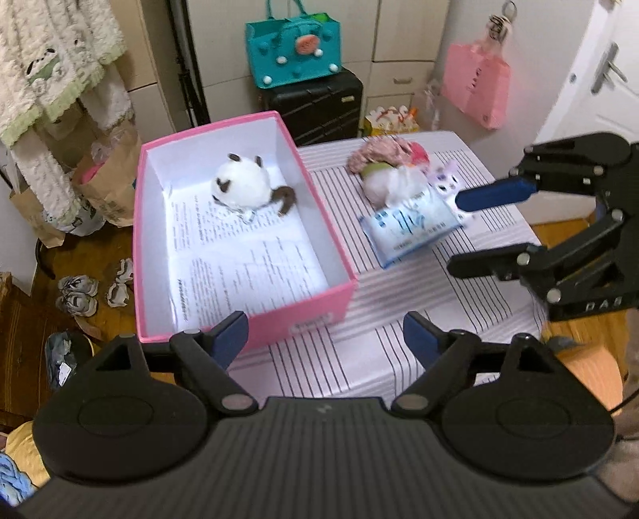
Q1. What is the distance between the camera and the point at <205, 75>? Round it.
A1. about 87 cm

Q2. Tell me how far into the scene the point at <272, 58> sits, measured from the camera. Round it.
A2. about 76 cm

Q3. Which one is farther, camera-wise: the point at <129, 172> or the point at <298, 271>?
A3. the point at <129, 172>

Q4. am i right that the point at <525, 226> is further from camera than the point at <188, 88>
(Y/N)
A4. N

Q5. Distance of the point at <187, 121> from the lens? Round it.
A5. about 122 cm

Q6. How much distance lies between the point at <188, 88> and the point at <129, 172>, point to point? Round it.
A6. about 48 cm

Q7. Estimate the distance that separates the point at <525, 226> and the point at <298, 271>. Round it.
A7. about 40 cm

